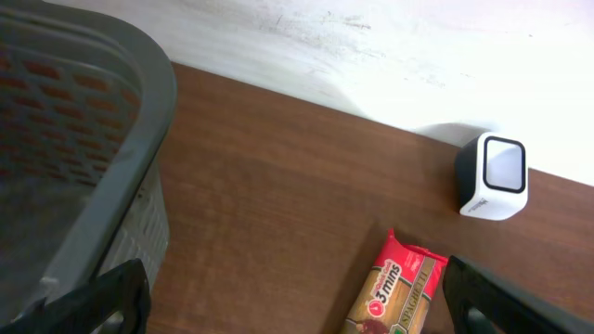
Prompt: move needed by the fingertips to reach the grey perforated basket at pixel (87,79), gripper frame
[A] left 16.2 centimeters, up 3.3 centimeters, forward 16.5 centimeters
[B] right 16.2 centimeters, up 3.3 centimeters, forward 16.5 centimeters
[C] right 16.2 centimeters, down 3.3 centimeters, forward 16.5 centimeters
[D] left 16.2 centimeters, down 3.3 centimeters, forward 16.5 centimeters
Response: A

